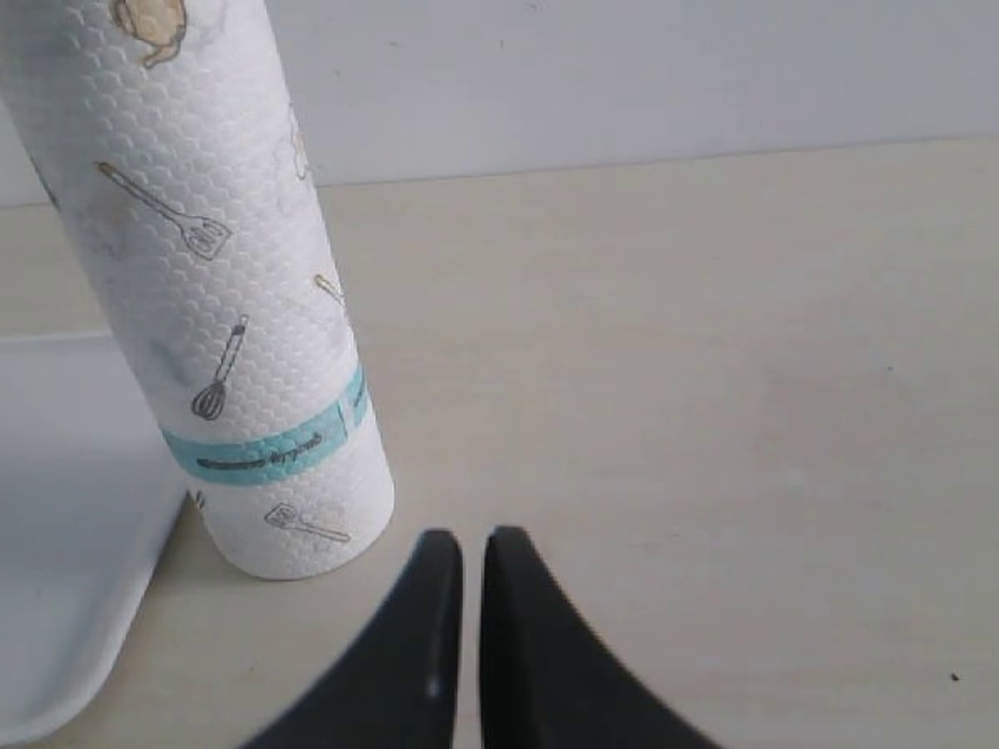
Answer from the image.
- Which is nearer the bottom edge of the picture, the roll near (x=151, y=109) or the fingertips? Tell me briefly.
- The fingertips are closer to the bottom edge than the roll near (x=151, y=109).
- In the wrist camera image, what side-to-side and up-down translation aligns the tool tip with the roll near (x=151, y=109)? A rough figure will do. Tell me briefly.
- Jog 3 in to the left and 2 in up.
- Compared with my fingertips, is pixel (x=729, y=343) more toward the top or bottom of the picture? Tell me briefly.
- Pixel (x=729, y=343) is nearer the top of the picture than the fingertips.
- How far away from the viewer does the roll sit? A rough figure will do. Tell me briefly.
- 9 in or so.
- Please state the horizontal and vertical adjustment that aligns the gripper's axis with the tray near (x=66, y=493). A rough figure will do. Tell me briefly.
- Move 8 in to the left and 5 in down.
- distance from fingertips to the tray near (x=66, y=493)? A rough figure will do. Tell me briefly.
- Looks like 14 in.
